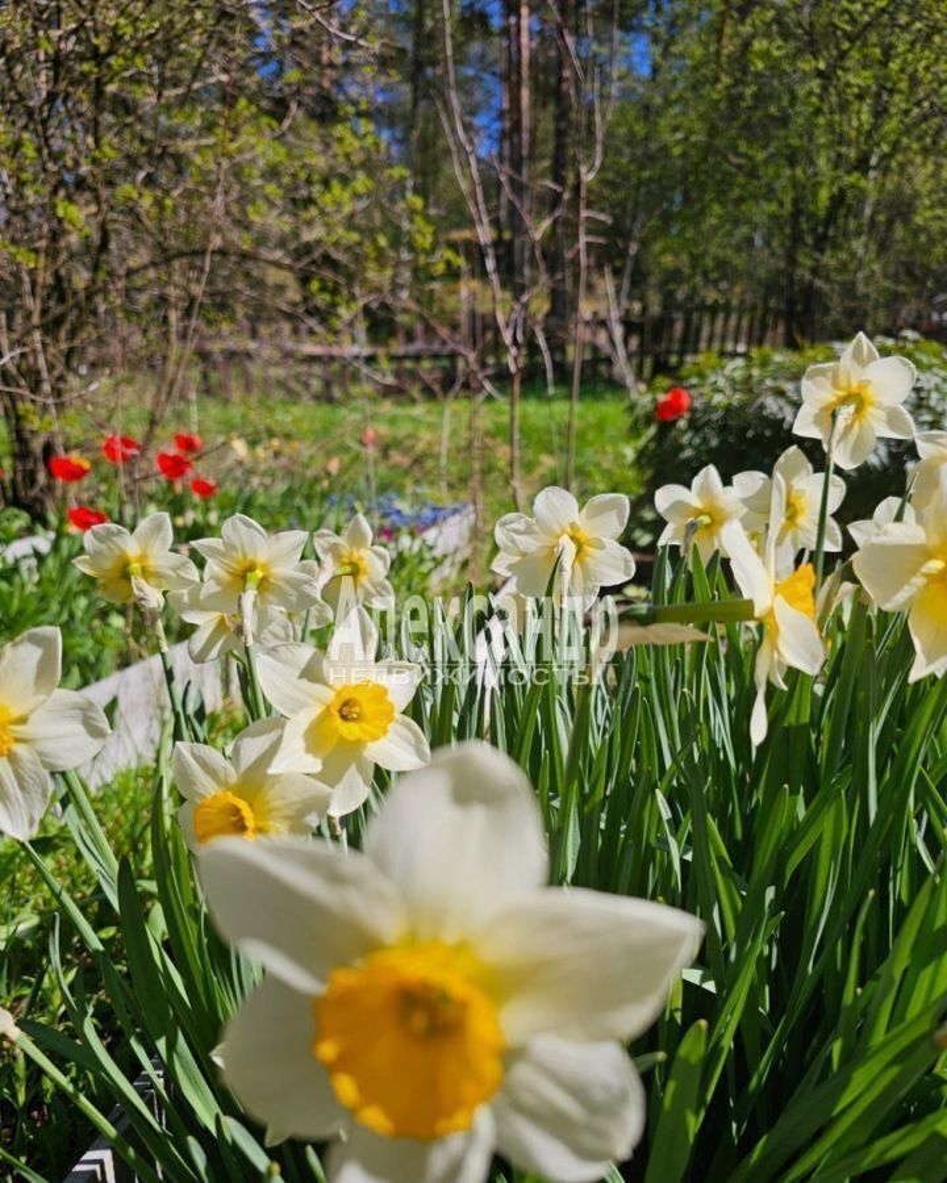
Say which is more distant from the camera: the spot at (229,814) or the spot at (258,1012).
the spot at (229,814)
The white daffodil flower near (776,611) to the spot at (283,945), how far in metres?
around 0.208 m
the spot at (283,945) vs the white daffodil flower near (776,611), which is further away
the white daffodil flower near (776,611)
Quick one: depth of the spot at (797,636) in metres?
around 0.461 m
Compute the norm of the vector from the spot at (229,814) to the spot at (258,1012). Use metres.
around 0.125 m
